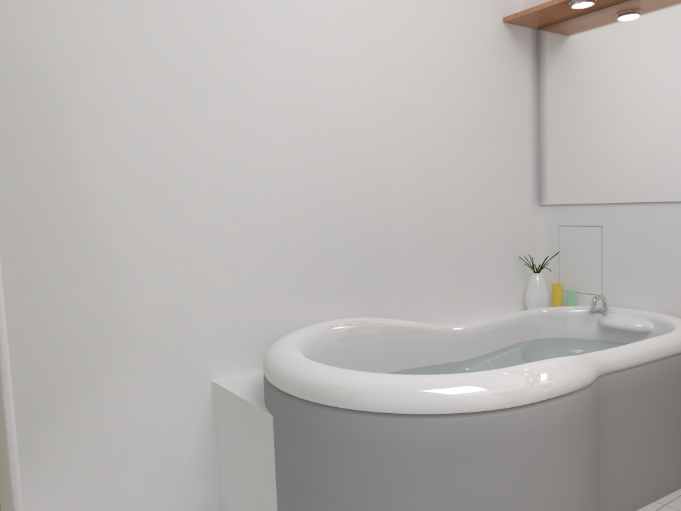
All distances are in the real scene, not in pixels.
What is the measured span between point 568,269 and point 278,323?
1576 mm

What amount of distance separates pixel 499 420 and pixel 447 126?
1582mm

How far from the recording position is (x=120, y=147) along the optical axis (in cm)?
186

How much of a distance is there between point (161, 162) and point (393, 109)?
3.36ft

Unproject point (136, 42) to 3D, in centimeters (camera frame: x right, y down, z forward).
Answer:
(-65, -68, 187)

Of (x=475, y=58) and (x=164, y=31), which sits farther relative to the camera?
(x=475, y=58)

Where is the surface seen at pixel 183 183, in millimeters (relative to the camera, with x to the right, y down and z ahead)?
(-529, -240, 1983)

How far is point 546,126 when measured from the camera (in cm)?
299

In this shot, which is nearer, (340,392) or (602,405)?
(340,392)

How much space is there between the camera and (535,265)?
295cm

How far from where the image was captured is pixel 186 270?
2004 millimetres

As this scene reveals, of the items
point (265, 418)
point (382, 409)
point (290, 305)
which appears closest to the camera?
point (382, 409)

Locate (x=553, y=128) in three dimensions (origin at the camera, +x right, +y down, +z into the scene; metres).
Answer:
(1.07, -0.64, 2.96)

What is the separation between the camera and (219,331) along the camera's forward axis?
208 cm

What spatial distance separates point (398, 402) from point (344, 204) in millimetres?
1101

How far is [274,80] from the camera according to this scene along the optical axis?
2158mm

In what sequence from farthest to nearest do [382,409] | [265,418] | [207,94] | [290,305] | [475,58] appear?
[475,58] → [290,305] → [207,94] → [265,418] → [382,409]

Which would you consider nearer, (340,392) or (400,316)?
(340,392)

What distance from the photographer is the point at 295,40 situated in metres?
2.20

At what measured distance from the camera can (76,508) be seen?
1841 mm

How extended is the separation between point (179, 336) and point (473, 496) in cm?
109

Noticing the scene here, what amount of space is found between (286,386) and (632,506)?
131cm

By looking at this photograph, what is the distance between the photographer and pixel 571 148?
2.88 metres
